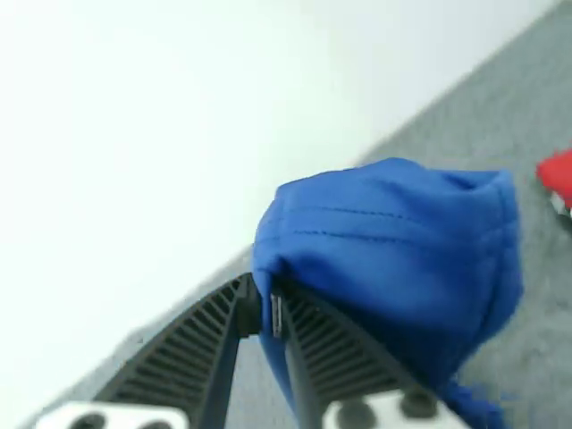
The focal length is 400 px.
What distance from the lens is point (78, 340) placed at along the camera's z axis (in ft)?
1.679

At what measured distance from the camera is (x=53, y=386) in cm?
52.6

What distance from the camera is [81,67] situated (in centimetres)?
40.0

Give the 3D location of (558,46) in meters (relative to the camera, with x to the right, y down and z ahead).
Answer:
(0.391, -0.241, 0.573)

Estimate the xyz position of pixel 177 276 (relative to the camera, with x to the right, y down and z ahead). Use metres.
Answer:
(-0.139, 0.080, 0.527)

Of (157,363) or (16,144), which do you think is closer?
(157,363)

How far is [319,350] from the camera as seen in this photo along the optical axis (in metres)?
0.096

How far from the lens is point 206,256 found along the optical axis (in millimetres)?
531

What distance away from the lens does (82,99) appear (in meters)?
0.410

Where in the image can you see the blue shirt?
(402, 259)

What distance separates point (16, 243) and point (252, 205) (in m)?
0.266

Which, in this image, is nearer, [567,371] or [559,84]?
[567,371]

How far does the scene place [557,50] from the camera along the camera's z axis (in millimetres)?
568

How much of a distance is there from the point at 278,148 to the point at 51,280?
1.011 ft

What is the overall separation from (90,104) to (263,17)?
0.673 feet

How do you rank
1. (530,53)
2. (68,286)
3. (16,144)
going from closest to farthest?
1. (16,144)
2. (68,286)
3. (530,53)

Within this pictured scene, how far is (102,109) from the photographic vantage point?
42.1 centimetres

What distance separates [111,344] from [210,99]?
347 millimetres
